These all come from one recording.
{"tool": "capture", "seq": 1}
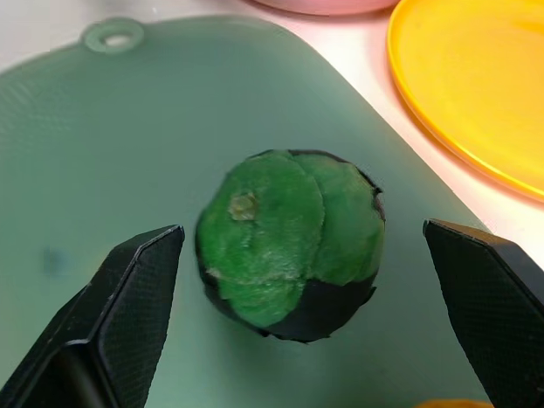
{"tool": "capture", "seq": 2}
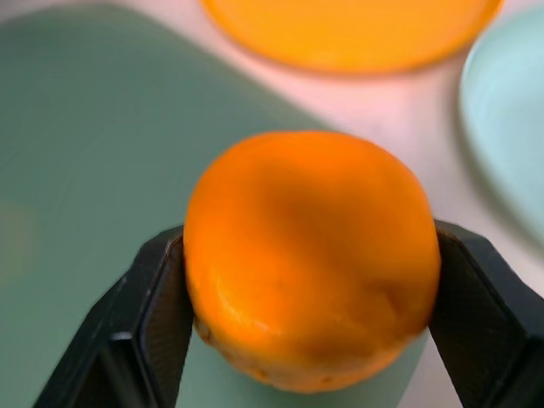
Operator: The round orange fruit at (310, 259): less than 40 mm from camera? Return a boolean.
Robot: false
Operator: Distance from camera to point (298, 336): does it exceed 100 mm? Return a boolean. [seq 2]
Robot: false
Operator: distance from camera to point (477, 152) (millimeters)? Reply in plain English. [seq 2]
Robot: The distance from the camera to point (477, 152) comes out to 163 mm.
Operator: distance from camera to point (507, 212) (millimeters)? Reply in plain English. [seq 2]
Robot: From the lens, point (507, 212) is about 152 mm away.
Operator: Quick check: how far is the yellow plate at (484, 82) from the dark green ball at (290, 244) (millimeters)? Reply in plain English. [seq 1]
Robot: Measured point to point, the yellow plate at (484, 82) and the dark green ball at (290, 244) are 193 mm apart.
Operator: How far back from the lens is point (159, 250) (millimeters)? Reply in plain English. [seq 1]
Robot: The estimated depth of point (159, 250) from the camera is 83 mm.
